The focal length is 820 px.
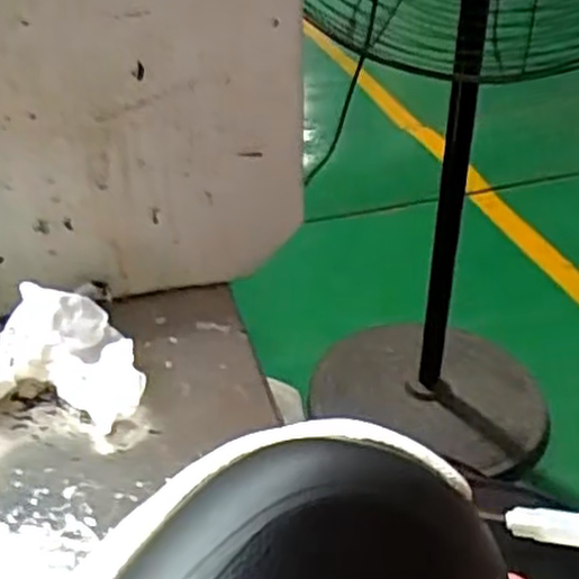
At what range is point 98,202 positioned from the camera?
416 mm

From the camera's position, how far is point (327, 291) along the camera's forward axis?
6.167 feet

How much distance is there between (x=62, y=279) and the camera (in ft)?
1.429

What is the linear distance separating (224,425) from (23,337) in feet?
0.332

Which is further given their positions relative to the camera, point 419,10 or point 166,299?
point 419,10

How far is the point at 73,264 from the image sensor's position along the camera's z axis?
0.432m

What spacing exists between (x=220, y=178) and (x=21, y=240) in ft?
0.343

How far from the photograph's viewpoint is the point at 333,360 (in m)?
1.511

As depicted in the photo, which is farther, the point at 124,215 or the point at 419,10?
the point at 419,10

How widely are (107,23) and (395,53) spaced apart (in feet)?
2.132

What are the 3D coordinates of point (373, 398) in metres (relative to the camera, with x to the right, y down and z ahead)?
(0.151, 0.195, 1.456)

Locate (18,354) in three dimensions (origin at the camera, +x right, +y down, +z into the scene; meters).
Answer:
(-0.125, 0.030, 0.382)

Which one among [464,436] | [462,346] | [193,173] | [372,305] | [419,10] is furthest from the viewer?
[372,305]

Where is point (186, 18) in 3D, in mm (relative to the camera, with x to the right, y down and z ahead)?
(-47, -123, 378)

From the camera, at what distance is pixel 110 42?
37.3 cm

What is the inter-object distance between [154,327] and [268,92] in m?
0.134

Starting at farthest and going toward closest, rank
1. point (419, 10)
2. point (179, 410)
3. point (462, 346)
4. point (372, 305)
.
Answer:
point (372, 305)
point (462, 346)
point (419, 10)
point (179, 410)

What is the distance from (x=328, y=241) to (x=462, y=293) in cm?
37.4

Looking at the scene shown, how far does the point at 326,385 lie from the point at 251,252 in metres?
1.039

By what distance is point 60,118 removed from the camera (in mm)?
388

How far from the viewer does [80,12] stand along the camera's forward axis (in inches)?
14.32

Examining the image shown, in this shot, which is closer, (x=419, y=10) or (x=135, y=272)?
(x=135, y=272)

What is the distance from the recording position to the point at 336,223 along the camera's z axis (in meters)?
1.973
